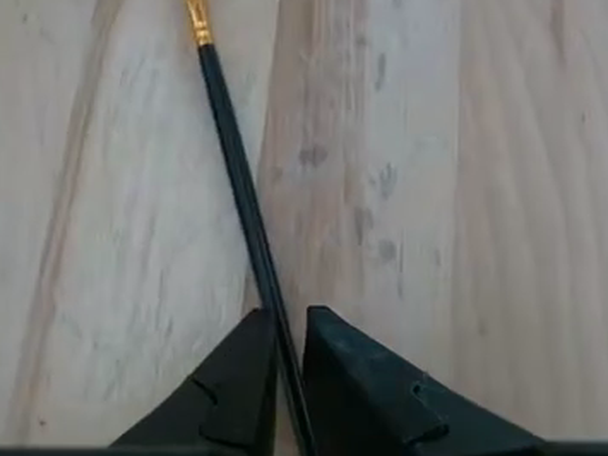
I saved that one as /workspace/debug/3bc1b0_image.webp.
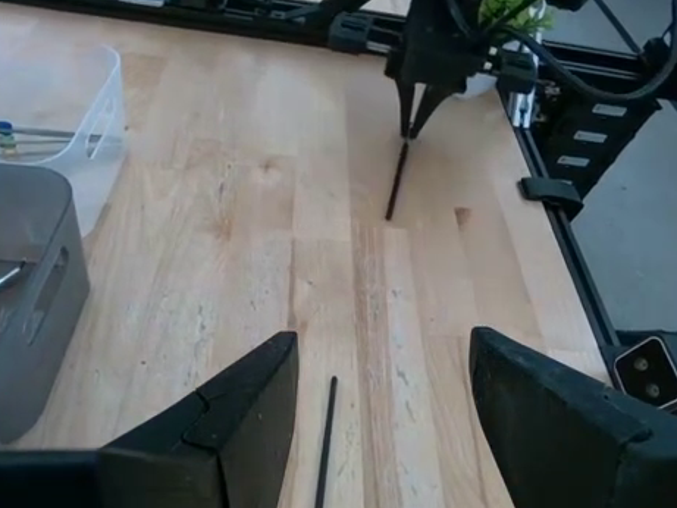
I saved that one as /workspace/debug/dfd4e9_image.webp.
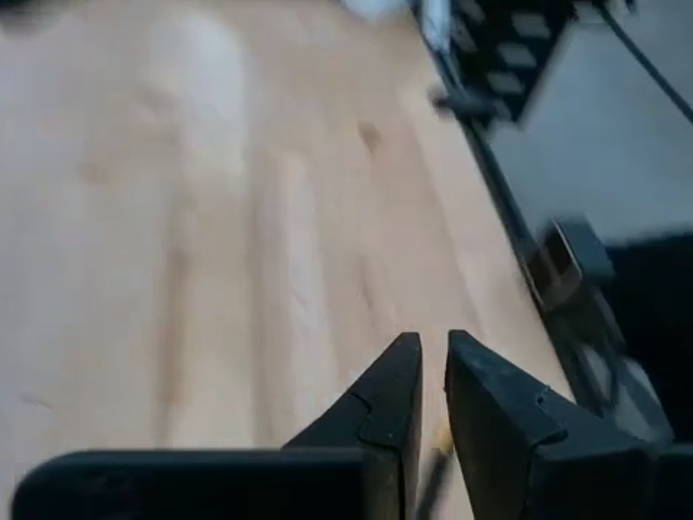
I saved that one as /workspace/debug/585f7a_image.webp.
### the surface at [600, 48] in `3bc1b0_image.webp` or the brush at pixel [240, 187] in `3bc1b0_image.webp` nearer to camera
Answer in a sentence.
Checking the surface at [600, 48] in `3bc1b0_image.webp` against the brush at pixel [240, 187] in `3bc1b0_image.webp`, the one with less depth is the brush at pixel [240, 187] in `3bc1b0_image.webp`.

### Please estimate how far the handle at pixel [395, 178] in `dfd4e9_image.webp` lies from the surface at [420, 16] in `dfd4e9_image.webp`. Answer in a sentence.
Between the handle at pixel [395, 178] in `dfd4e9_image.webp` and the surface at [420, 16] in `dfd4e9_image.webp`, the distance is 5.2in.

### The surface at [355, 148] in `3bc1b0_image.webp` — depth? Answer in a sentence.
The image puts the surface at [355, 148] in `3bc1b0_image.webp` at a depth of 5.2in.

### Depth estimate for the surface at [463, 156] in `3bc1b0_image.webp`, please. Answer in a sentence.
In camera coordinates, the surface at [463, 156] in `3bc1b0_image.webp` has a depth of 5.3in.

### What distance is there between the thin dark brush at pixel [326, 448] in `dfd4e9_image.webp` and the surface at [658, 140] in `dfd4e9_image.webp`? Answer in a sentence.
The distance of the thin dark brush at pixel [326, 448] in `dfd4e9_image.webp` from the surface at [658, 140] in `dfd4e9_image.webp` is about 100.5in.

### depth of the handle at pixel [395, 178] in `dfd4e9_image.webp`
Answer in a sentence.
The handle at pixel [395, 178] in `dfd4e9_image.webp` appears at a camera distance of 17.0in.

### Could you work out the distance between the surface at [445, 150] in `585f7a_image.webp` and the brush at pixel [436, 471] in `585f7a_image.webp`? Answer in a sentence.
distance from the surface at [445, 150] in `585f7a_image.webp` to the brush at pixel [436, 471] in `585f7a_image.webp` is roughly 10.0in

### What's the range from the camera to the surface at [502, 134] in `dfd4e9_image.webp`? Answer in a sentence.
The surface at [502, 134] in `dfd4e9_image.webp` has a depth from the camera of 20.1in.

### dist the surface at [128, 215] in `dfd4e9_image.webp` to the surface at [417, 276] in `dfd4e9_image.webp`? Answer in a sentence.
The Euclidean distance from the surface at [128, 215] in `dfd4e9_image.webp` to the surface at [417, 276] in `dfd4e9_image.webp` measures 8.8in.

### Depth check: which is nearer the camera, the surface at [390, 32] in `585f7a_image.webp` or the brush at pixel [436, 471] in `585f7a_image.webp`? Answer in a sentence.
Between the surface at [390, 32] in `585f7a_image.webp` and the brush at pixel [436, 471] in `585f7a_image.webp`, the one closer to the camera is the brush at pixel [436, 471] in `585f7a_image.webp`.

